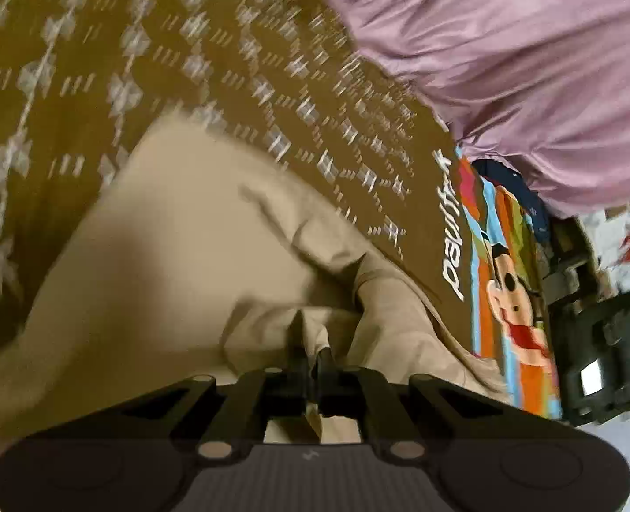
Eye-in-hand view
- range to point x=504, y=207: 90.0 centimeters
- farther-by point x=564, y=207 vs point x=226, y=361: 98.0 centimeters
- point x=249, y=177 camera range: 21.0 centimeters
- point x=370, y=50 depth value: 61.4 centimeters
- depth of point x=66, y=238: 12.1 centimeters
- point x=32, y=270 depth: 10.4 centimeters
